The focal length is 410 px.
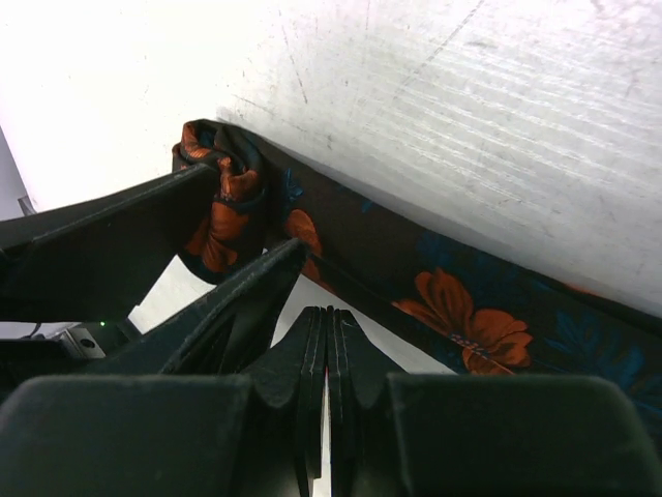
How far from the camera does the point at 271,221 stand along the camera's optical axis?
0.167 metres

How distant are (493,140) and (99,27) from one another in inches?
8.99

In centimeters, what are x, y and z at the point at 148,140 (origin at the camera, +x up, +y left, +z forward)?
(6.3, 10.6, 23.8)

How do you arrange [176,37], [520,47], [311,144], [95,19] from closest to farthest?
[520,47]
[311,144]
[176,37]
[95,19]

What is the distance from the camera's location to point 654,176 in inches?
3.30

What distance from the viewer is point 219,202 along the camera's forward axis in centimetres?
15.0

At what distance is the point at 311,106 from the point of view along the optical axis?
141 mm

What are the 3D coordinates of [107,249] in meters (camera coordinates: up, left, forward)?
(-0.001, 0.077, 0.140)

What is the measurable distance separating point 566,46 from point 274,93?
0.320ft

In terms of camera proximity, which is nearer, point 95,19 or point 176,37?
point 176,37

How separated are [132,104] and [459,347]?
220 mm

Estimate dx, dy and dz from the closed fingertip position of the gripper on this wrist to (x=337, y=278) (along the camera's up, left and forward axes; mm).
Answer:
(7, -6, 8)

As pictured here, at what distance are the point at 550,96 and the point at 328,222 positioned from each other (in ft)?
0.259

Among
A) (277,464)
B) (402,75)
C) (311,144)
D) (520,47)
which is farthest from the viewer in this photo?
(311,144)

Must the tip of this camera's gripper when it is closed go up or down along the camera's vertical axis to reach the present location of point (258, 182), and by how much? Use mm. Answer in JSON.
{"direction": "up", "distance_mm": 43}

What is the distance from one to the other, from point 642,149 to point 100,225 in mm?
149

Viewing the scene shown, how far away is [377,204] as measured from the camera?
0.441 feet

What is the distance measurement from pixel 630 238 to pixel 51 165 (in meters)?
0.490

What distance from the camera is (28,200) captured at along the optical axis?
608 mm

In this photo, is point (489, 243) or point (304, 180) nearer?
point (489, 243)

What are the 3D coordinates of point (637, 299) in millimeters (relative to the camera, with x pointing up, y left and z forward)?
(-12, -73, 95)

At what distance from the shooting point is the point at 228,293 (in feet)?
0.382

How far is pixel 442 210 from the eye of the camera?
12.2 centimetres

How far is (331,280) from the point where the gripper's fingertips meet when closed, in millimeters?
14

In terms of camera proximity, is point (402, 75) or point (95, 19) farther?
point (95, 19)

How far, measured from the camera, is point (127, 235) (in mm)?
144

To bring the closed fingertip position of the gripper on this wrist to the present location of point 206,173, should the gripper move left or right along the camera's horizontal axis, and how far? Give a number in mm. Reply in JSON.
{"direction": "left", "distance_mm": 44}
